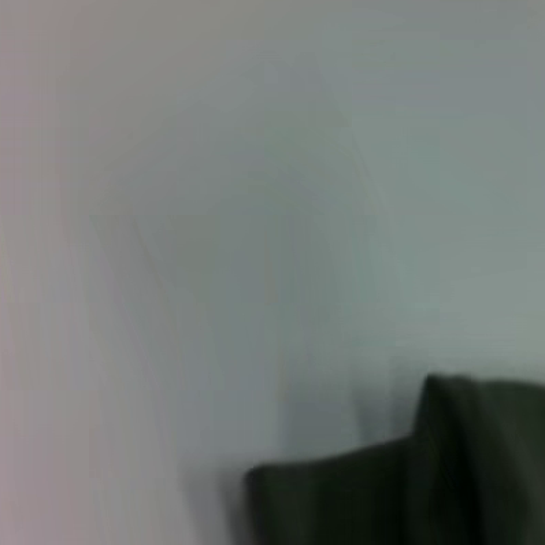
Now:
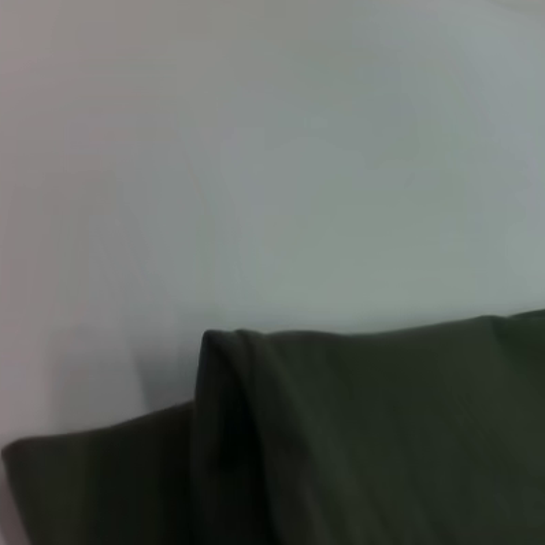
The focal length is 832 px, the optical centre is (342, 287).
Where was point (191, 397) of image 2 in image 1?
[405, 435]
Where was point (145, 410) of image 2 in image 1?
[361, 442]
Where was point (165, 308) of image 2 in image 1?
[377, 342]
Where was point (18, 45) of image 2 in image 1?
[251, 83]
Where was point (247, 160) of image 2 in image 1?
[450, 198]
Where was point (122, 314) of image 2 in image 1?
[340, 345]
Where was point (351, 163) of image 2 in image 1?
out of view
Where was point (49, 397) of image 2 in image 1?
[278, 423]
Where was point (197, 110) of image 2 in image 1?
[405, 146]
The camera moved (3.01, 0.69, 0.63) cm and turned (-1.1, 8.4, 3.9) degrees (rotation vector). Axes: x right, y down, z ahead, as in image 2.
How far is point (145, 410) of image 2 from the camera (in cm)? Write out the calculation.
Match in image 1: (361, 442)
Lens distortion: small
With the camera's turn undone = (361, 442) rotated by (1.1, -8.4, -3.9) degrees = (249, 429)
Shift in x = 249 - 145 = 104 px
Pixels from centre = 249 - 342 = -93 px
Depth = (focal length × move right - pixels from centre × move ahead) / shift = (832 × 3.01 - (-93) × 0.63) / 104 = (2504.32 - (-58.59)) / 104 = 2562.91 / 104 = 24.6 cm
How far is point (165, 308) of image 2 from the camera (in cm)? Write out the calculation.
Match in image 1: (377, 342)
Lens distortion: small
With the camera's turn undone = (377, 342) rotated by (1.1, -8.4, -3.9) degrees = (258, 328)
Shift in x = 258 - 165 = 93 px
Pixels from centre = 258 - 342 = -84 px
Depth = (focal length × move right - pixels from centre × move ahead) / shift = (832 × 3.01 - (-84) × 0.63) / 93 = (2504.32 - (-52.92)) / 93 = 2557.24 / 93 = 27.5 cm
